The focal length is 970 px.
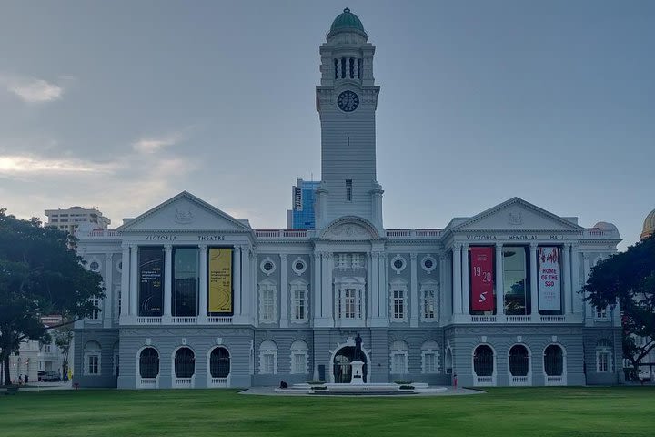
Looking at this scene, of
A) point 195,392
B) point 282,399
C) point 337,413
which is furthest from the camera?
point 195,392

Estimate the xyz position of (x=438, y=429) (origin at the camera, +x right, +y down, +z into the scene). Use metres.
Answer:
(4.10, 7.81, 35.81)

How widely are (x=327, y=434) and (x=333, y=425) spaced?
369cm

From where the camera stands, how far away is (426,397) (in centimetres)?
6034

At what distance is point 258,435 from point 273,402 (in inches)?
778

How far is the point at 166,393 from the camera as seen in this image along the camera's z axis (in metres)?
69.9

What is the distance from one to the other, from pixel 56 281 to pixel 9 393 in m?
9.78

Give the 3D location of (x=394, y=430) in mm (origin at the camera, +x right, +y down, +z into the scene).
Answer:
(2466, 7800, 35625)

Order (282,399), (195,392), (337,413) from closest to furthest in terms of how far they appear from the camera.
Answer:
(337,413)
(282,399)
(195,392)

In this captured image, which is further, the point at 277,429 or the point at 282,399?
the point at 282,399

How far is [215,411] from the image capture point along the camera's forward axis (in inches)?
1816

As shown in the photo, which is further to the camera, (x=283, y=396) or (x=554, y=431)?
(x=283, y=396)

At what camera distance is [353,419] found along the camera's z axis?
40.8 m

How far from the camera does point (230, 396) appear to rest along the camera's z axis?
6309cm

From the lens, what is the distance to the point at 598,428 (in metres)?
36.2

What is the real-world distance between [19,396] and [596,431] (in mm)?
45373

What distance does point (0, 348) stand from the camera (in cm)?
7862

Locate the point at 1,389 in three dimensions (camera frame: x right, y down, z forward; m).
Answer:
(-25.19, 13.18, 74.62)

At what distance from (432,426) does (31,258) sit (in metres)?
49.8

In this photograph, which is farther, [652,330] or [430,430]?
[652,330]

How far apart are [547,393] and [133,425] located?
33.8m

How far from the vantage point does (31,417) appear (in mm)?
44906

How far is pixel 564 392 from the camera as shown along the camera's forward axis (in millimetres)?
65125
